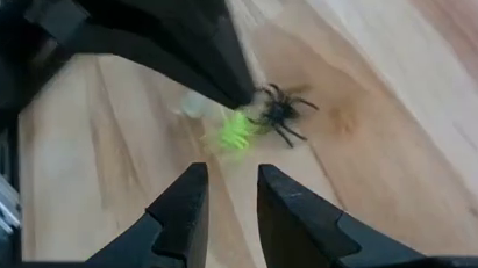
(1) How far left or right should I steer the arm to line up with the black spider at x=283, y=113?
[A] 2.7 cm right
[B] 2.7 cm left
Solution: [A]
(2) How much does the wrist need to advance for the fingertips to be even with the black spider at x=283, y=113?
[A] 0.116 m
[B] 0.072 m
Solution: [B]
